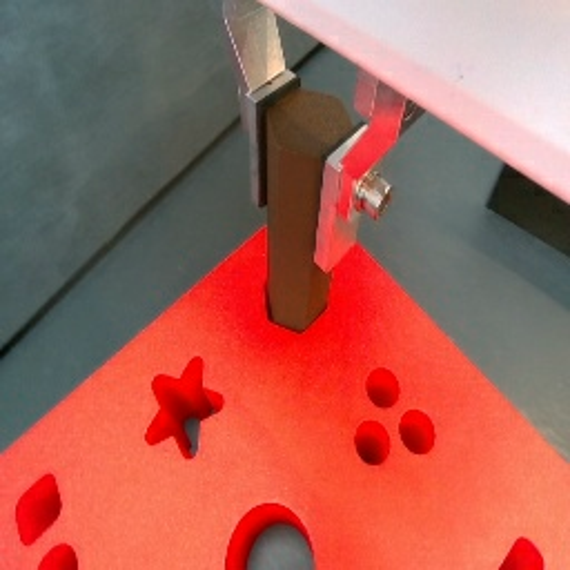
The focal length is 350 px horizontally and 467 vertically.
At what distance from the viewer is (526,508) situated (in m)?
0.136

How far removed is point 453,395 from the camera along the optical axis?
0.155 meters

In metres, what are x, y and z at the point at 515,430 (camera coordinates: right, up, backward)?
(0.101, -0.046, -0.147)

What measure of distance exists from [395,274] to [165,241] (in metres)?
0.177

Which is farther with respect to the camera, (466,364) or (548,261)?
(548,261)

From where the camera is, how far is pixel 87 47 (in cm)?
26.4

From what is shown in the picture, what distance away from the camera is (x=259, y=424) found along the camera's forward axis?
0.529 ft

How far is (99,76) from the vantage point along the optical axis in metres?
0.268

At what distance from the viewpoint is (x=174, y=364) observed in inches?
7.02

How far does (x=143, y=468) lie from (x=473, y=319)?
0.207 meters

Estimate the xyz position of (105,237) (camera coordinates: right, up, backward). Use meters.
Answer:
(-0.137, 0.030, -0.275)

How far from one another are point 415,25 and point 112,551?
172 mm

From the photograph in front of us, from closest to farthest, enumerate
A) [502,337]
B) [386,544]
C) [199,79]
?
[386,544] → [502,337] → [199,79]

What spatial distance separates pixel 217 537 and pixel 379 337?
0.100 meters

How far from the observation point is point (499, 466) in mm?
142

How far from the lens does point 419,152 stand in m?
0.297

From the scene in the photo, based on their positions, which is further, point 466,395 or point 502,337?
point 502,337

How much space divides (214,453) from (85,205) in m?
0.193

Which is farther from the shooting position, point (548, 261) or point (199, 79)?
point (199, 79)

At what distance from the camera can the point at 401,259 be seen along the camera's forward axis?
0.829 ft

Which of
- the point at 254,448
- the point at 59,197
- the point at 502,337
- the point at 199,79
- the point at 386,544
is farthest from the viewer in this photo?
the point at 199,79

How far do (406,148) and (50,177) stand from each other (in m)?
0.284

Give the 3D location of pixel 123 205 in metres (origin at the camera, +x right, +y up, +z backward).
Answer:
(-0.125, 0.050, -0.281)
